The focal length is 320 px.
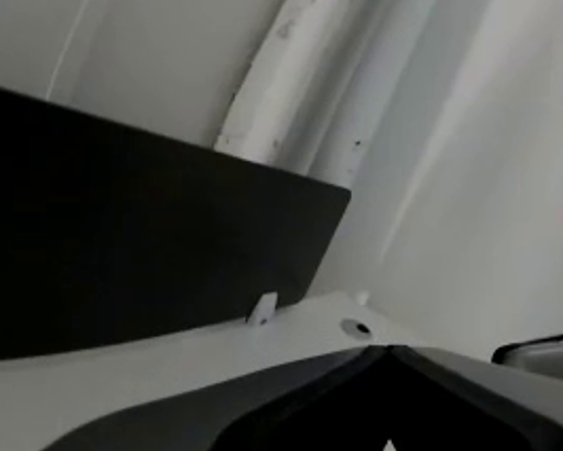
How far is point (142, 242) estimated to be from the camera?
0.33m

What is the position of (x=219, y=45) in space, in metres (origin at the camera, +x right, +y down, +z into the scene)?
(-0.095, -0.238, 0.409)

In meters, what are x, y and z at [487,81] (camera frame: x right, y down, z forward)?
(0.486, -0.359, 0.621)

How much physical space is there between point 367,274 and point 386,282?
0.183ft

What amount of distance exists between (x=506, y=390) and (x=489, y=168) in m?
0.73

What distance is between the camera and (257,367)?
1.452 ft

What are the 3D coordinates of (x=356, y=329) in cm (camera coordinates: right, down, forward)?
(14.4, 21.4, 62.8)

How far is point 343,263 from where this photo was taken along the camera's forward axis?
86.6cm

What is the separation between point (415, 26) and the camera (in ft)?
1.69

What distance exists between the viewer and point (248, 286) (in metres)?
0.48

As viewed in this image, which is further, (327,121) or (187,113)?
(327,121)

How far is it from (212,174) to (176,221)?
0.06 m

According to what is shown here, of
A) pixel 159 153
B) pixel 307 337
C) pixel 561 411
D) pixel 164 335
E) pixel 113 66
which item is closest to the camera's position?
pixel 561 411

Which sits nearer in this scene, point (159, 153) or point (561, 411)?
point (561, 411)

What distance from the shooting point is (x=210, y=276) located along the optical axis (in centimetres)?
41.5

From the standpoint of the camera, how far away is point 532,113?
0.56 meters

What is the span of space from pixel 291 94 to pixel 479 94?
1.767ft

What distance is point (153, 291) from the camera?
14.35 inches

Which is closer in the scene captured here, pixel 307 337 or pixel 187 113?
pixel 187 113

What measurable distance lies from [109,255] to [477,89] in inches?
31.48

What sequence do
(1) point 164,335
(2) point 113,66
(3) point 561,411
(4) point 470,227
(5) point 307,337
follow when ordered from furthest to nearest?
(4) point 470,227
(5) point 307,337
(1) point 164,335
(2) point 113,66
(3) point 561,411

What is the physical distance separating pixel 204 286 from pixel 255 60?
1.043 feet

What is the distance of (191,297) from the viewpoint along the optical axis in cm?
41.0
